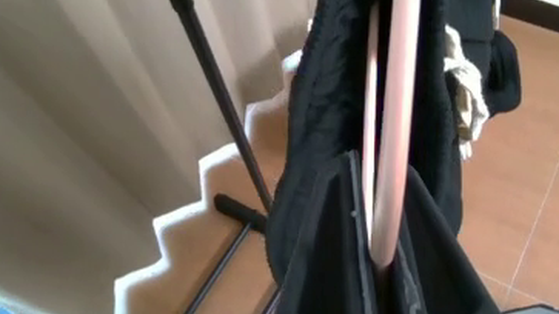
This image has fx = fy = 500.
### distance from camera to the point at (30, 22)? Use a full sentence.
Measured from the camera, the point at (30, 22) is 79.3 centimeters away.

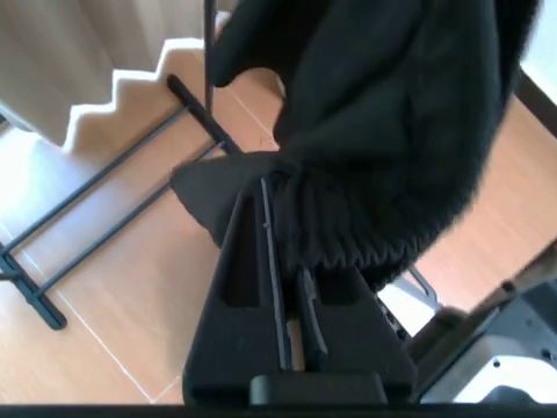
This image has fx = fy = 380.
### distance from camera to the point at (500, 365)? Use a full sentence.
Measured from the camera, the point at (500, 365) is 36.7 centimeters away.

